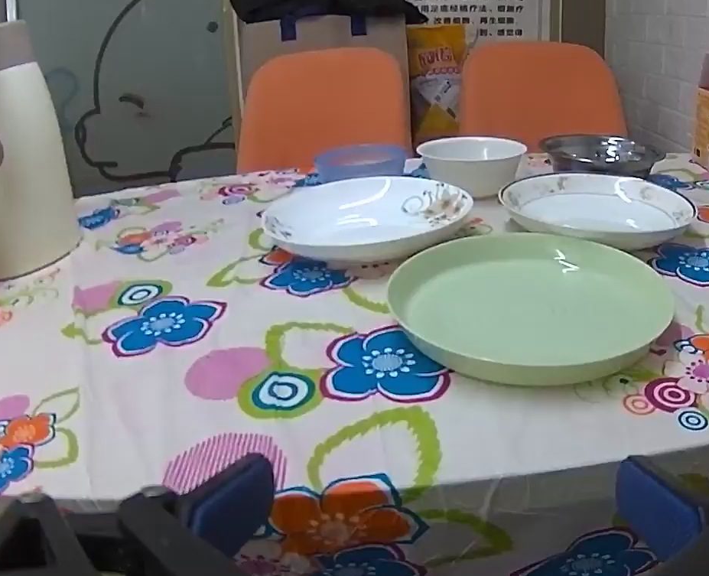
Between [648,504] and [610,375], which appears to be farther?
[610,375]

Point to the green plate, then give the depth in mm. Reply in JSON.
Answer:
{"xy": [533, 307], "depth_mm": 363}

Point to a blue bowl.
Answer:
(361, 162)

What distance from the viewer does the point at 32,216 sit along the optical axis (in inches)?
20.53

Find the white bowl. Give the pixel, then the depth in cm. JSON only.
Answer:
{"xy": [472, 162], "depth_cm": 54.1}

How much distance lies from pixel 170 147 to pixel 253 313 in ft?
4.96

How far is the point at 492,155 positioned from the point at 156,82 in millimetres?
1384

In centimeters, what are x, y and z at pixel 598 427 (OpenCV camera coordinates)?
(11.6, 6.7, 25.0)

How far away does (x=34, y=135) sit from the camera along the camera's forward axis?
0.51 metres

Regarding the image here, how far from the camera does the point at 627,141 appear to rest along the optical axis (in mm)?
598

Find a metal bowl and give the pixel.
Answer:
[602,153]

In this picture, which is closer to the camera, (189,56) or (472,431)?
(472,431)

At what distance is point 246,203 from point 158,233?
0.368 feet

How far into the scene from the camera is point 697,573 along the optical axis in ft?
0.20

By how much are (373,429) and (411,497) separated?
0.04m

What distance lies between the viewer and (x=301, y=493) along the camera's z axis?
238 mm

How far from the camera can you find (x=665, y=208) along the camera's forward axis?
47.2 centimetres

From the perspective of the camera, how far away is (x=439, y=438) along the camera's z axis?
0.26m

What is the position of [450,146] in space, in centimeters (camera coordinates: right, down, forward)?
(10.6, -16.2, 63.1)

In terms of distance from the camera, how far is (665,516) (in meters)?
0.10

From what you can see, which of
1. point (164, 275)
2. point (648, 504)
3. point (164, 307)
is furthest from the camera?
point (164, 275)
